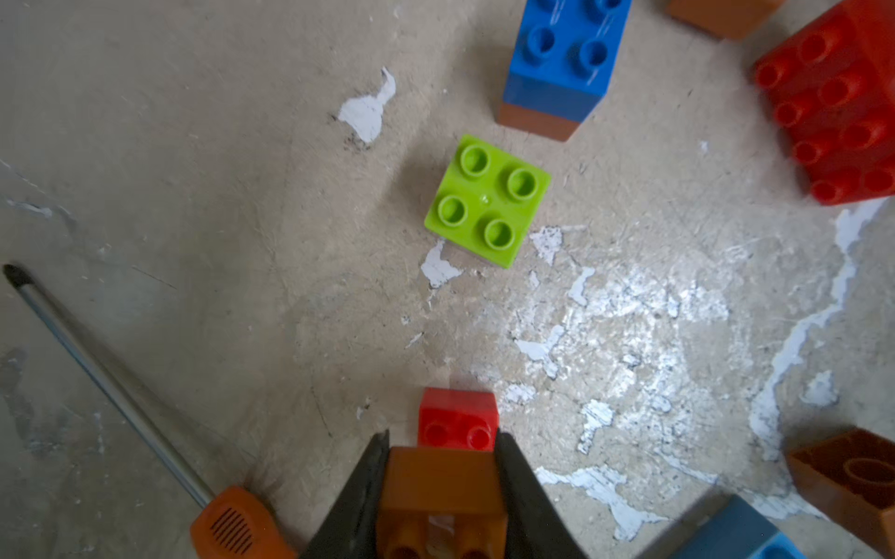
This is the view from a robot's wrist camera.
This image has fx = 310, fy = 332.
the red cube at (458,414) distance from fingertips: 27 mm
